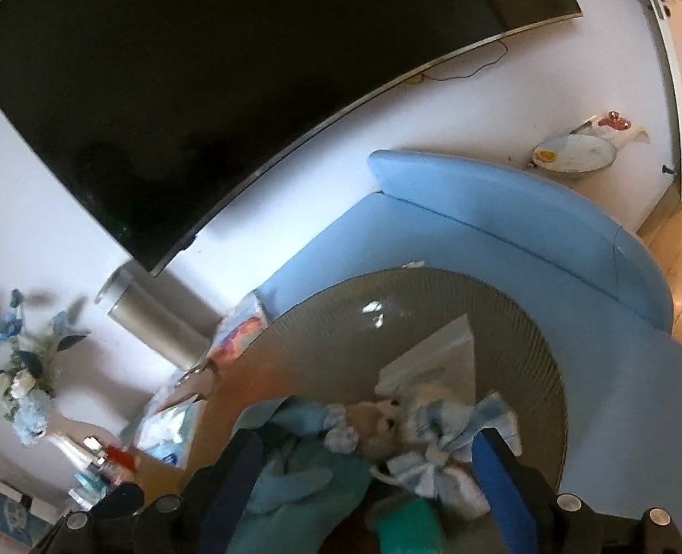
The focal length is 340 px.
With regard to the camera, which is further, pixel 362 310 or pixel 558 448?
pixel 362 310

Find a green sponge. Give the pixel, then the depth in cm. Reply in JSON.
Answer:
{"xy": [410, 533], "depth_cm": 15.0}

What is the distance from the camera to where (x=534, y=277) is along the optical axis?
0.283 meters

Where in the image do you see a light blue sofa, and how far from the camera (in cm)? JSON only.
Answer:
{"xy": [499, 216], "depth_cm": 31.6}

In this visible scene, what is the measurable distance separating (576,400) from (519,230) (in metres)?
0.172

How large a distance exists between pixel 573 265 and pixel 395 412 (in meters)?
0.200

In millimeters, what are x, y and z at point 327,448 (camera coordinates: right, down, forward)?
(-10, 115, 213)

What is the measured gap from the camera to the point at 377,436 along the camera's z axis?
212 mm

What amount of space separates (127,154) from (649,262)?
0.511 m

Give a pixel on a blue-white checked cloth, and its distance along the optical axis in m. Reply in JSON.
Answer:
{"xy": [449, 471], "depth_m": 0.165}

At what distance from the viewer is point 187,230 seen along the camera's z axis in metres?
0.395

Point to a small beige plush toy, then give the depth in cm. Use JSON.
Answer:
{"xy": [377, 422], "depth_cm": 22.1}

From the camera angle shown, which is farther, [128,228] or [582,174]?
[582,174]

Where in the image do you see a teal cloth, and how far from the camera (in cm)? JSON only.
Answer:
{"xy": [282, 527], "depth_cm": 16.7}

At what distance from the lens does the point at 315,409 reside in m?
0.230

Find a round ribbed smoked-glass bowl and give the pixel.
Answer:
[538, 342]

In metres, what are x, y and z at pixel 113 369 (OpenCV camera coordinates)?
(-0.411, 0.142, 0.503)

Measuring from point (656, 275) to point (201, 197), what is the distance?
457 mm

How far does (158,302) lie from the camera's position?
47.7 centimetres

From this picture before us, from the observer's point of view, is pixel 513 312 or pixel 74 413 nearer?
pixel 513 312

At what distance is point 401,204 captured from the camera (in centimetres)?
49.9

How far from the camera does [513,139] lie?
25.52 inches

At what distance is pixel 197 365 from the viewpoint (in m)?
0.496
